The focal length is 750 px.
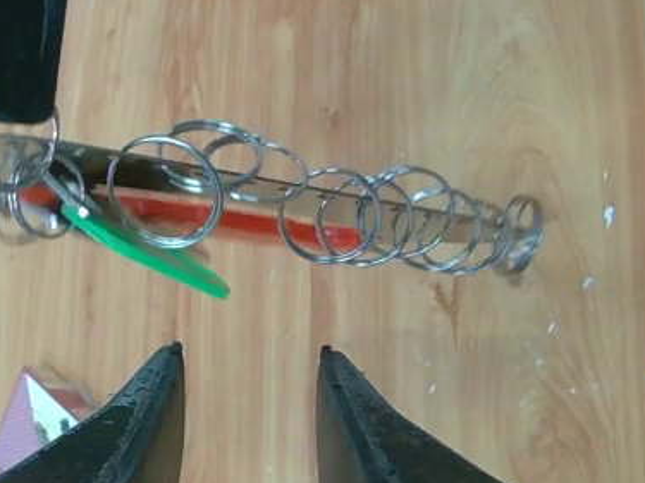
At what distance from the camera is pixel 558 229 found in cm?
29.7

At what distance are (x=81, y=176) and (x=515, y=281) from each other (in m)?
0.204

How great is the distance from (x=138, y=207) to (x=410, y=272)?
0.194 meters

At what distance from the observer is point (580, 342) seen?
28.3 cm

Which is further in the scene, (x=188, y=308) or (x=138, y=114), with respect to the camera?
(x=138, y=114)

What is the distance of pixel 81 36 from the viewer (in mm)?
518

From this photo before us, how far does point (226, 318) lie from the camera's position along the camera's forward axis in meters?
0.384

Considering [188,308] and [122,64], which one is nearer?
[188,308]

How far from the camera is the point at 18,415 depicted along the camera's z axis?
435 millimetres

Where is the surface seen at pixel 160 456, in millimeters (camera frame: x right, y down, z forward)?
(-22, 29, 98)

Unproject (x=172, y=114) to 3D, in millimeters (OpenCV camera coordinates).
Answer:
(-90, -76, 444)

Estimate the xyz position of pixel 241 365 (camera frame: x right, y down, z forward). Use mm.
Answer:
(-41, 63, 372)

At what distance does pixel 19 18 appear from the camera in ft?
0.402

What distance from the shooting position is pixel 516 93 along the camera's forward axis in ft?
1.051

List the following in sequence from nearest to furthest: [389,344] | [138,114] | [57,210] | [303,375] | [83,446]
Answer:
[83,446] → [57,210] → [389,344] → [303,375] → [138,114]

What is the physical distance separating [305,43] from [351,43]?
30 millimetres

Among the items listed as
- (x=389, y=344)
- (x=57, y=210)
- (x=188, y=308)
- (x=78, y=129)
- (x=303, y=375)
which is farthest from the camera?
(x=78, y=129)

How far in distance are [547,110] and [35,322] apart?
0.346m

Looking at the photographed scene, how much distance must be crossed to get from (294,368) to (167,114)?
18.5 cm

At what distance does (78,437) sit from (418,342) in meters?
0.238

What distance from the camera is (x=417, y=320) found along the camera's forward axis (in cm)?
32.2

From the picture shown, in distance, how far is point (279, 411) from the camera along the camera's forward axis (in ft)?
1.157

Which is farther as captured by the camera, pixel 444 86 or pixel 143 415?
pixel 444 86
